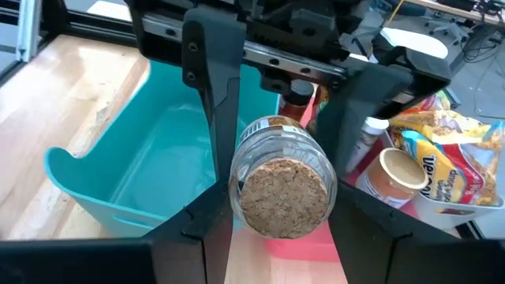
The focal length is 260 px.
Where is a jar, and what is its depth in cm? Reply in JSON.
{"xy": [282, 177], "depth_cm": 8.2}
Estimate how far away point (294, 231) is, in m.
0.090
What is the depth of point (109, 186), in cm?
30.0
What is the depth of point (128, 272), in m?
0.036
